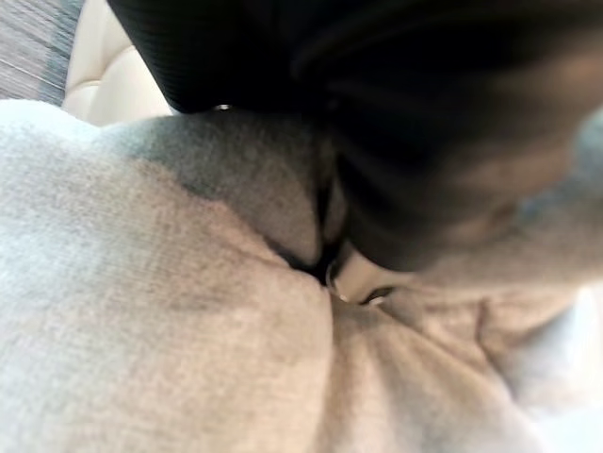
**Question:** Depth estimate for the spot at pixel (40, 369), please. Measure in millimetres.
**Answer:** Approximately 59 millimetres.

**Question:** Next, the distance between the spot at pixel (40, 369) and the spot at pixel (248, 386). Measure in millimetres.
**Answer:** Approximately 42 millimetres.

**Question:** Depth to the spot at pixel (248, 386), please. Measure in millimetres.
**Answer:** Approximately 71 millimetres.

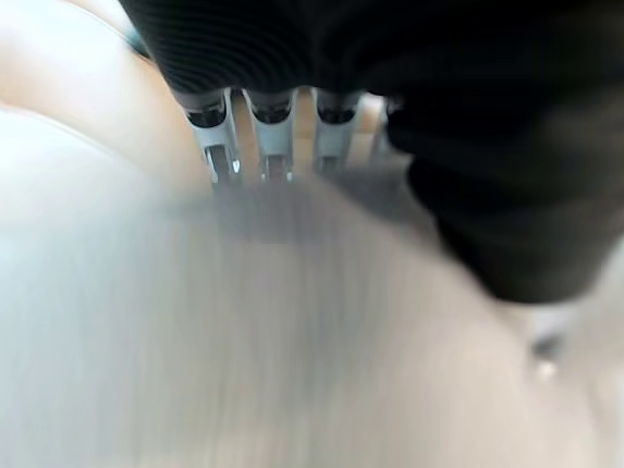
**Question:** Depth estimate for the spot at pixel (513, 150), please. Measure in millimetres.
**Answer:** Approximately 62 millimetres.

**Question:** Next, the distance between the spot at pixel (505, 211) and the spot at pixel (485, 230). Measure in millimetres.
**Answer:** Approximately 11 millimetres.

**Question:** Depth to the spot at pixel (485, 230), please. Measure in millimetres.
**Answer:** Approximately 92 millimetres.

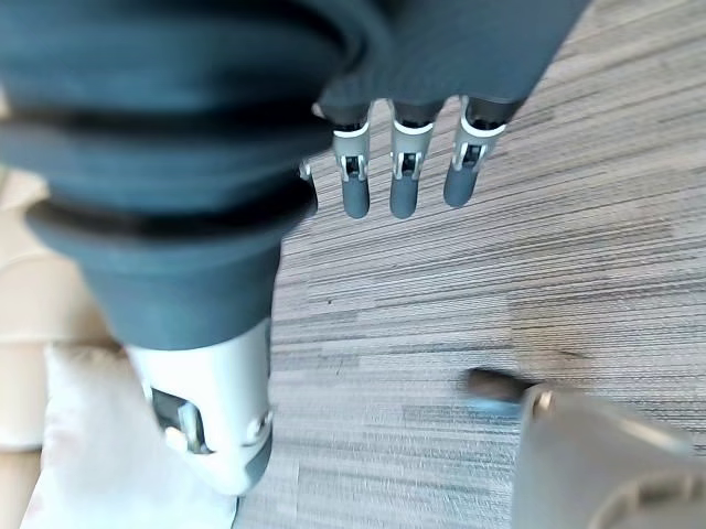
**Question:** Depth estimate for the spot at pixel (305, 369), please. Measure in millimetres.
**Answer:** Approximately 798 millimetres.

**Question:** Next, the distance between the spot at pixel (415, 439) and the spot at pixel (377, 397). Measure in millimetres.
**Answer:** Approximately 101 millimetres.

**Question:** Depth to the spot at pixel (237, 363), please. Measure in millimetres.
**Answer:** Approximately 69 millimetres.

